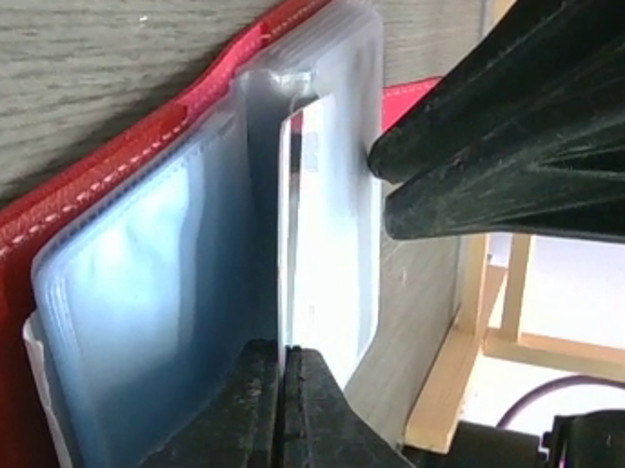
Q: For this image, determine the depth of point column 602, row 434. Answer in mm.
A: 419 millimeters
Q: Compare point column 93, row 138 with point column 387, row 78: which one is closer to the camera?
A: point column 93, row 138
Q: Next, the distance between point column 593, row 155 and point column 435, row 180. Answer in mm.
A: 34 millimeters
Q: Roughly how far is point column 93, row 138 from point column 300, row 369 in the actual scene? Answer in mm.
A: 49 millimeters
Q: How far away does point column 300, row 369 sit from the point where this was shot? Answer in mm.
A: 129 millimeters
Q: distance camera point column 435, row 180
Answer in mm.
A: 178 millimeters
